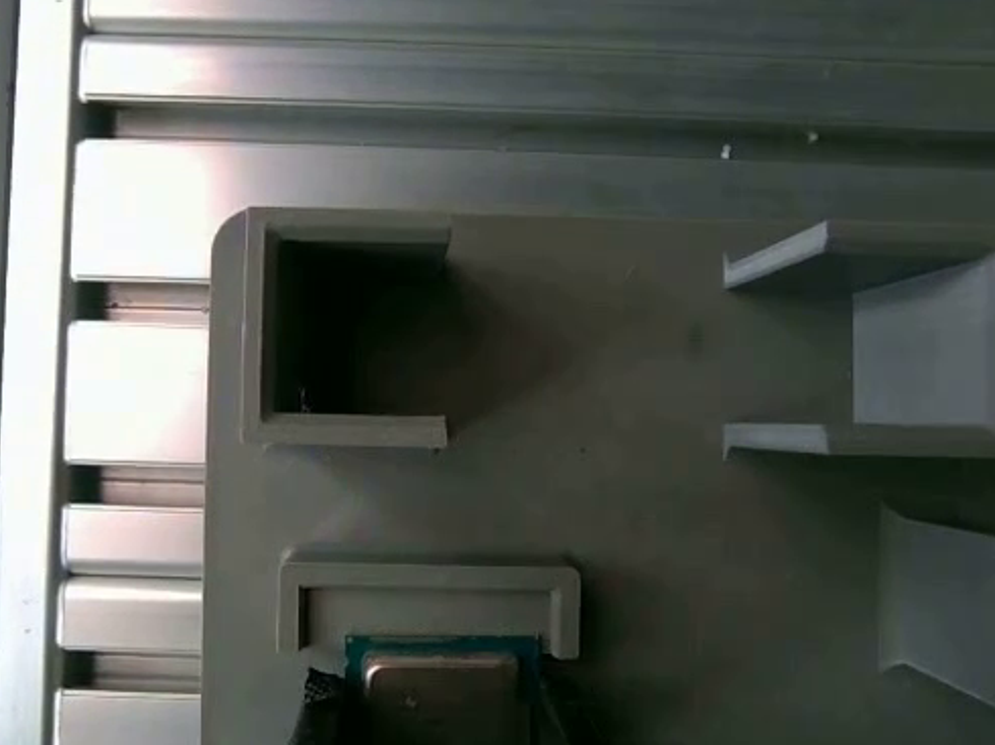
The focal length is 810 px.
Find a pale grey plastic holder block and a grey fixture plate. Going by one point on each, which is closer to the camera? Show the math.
Pale grey plastic holder block: pixel (935, 293), depth ≈ 14.4 cm
Grey fixture plate: pixel (587, 358), depth ≈ 16.8 cm
Depths: 14.4 < 16.8
Closer to the camera: pale grey plastic holder block
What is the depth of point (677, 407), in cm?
16.7
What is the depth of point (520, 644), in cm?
15.6
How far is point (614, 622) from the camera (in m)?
0.166
